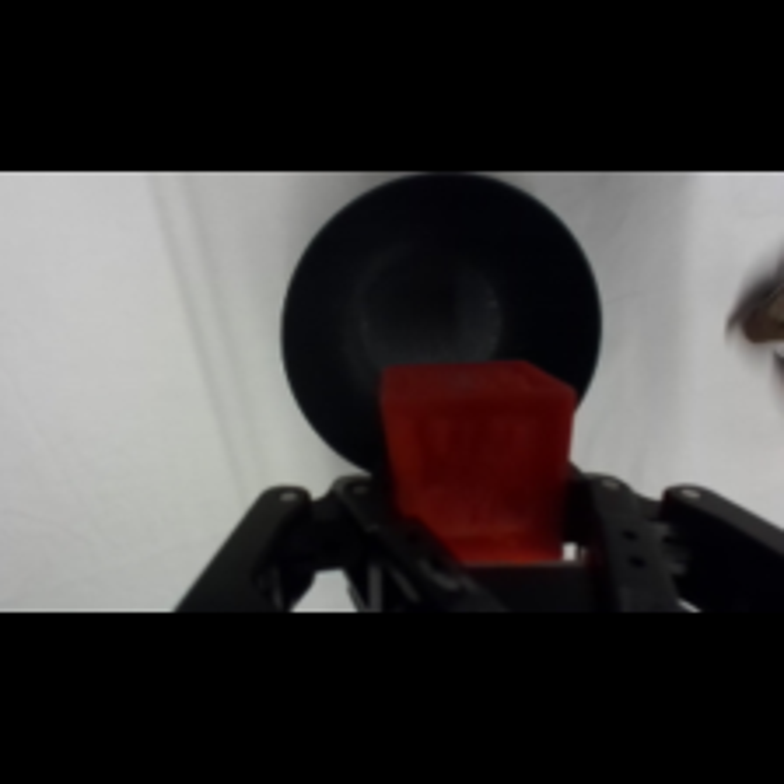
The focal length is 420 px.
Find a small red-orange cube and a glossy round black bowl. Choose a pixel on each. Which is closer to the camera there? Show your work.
Small red-orange cube: at (477, 460), depth: about 12.4 cm
Glossy round black bowl: at (442, 316), depth: about 28.2 cm
Compare the depths: 12.4 < 28.2
Closer to the camera: small red-orange cube
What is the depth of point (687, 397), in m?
0.302
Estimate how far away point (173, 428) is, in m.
0.321
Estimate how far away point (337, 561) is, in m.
0.112
